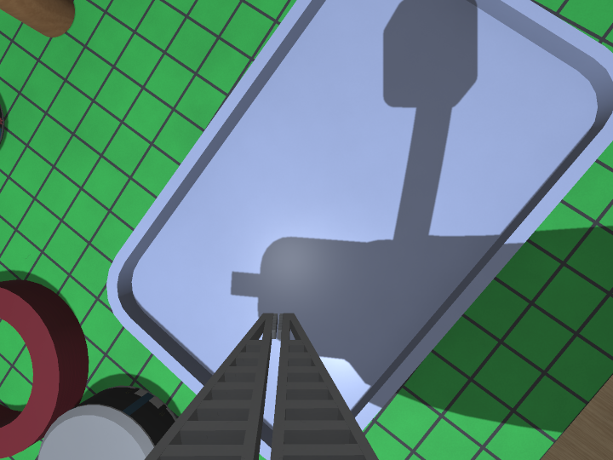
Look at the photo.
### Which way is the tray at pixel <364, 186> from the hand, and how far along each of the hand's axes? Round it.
Right 0.05 m, up 0.05 m and forward 0.06 m

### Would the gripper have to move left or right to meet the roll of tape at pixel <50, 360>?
Left

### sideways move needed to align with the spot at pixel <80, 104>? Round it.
Left 0.14 m

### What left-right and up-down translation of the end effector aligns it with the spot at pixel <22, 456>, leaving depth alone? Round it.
Left 0.19 m and down 0.14 m

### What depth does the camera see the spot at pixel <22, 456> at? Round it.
~0.26 m

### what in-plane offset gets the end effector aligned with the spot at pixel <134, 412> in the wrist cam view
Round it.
Left 0.09 m and down 0.08 m

